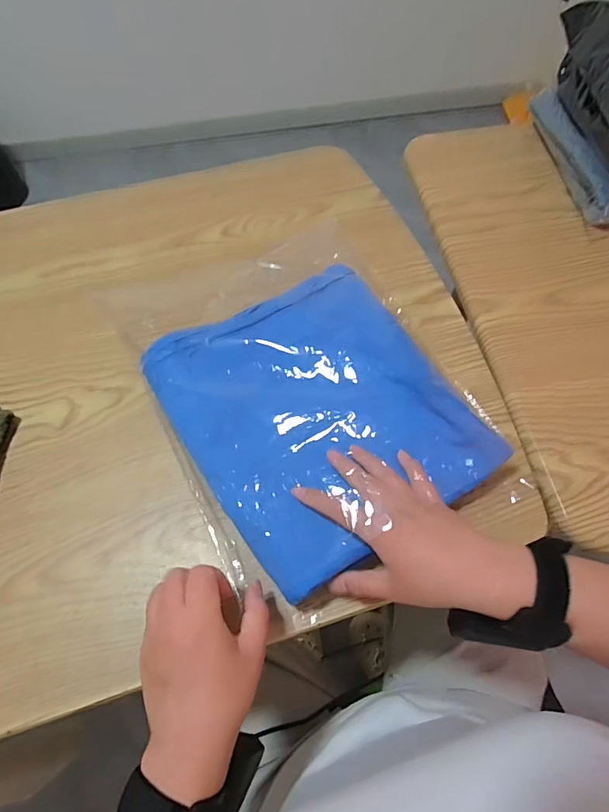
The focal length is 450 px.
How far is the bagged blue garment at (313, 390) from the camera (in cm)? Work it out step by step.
Edge pixels: (130, 288), (363, 565)
Real span ≈ 33.3 cm
Apparent span = √((363 − 130)² + (565 − 288)²) = 362 px
Distance from the camera = focal length × real span ÷ apparent span = 450 × 33.3 ÷ 362 = 41.4 cm
